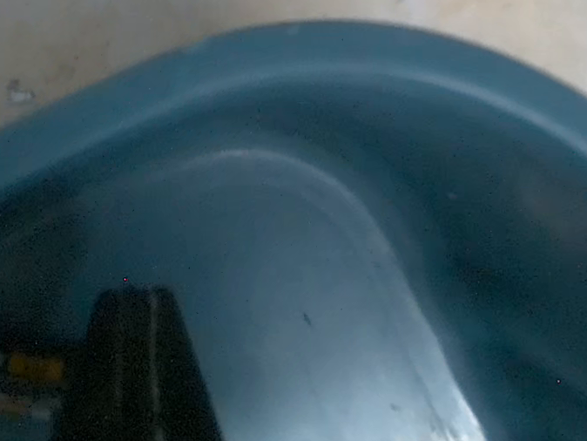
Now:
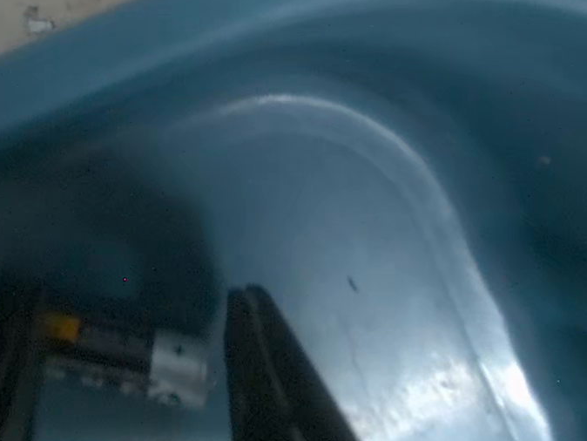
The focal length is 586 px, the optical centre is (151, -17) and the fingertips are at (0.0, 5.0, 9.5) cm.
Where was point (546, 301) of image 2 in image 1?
[471, 323]
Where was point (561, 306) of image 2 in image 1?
[483, 327]
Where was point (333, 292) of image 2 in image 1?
[289, 326]
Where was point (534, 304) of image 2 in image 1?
[461, 327]
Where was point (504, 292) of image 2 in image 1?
[437, 318]
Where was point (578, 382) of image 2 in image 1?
[504, 395]
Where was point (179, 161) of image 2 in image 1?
[145, 214]
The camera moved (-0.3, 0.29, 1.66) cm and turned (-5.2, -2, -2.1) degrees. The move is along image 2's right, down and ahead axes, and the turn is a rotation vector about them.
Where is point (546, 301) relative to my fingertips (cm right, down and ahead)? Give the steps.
Same point in image 1: (471, 323)
Lens distortion: small
Corrected for the turn = (471, 323) rotated by (5.2, 2, 2.1) degrees = (470, 272)
Shift in x = 470 - 546 = -76 px
Pixels from centre = 470 - 151 = 319 px
Depth = (focal length × move right - pixels from centre × move ahead) / shift = (586 × (-0.3) - 319 × 1.66) / (-76) = (-175.8 - 529.54) / (-76) = -705.34 / (-76) = 9.3 cm
Right of the camera ≈ 6.3 cm
Down from the camera ≈ 4.7 cm
From the fingertips = (right, down, depth) - fingertips = (6.3, 4.7, 9.3) - (0.0, 5.0, 9.5) = (6.3, -0.3, -0.2) cm
Would closing now pinch that exact spot? no
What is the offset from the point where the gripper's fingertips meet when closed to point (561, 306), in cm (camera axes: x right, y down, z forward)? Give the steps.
Same point in image 1: (483, 327)
Lens distortion: small
Corrected for the turn = (483, 327) rotated by (5.2, 2, 2.1) degrees = (482, 276)
Shift in x = 482 - 561 = -79 px
Pixels from centre = 482 - 151 = 331 px
Depth = (focal length × move right - pixels from centre × move ahead) / shift = (586 × (-0.3) - 331 × 1.66) / (-79) = (-175.8 - 549.46) / (-79) = -725.26 / (-79) = 9.2 cm
Right of the camera ≈ 6.5 cm
Down from the camera ≈ 4.7 cm
From the fingertips = (right, down, depth) - fingertips = (6.5, 4.7, 9.2) - (0.0, 5.0, 9.5) = (6.5, -0.3, -0.3) cm
Would closing now pinch that exact spot? no
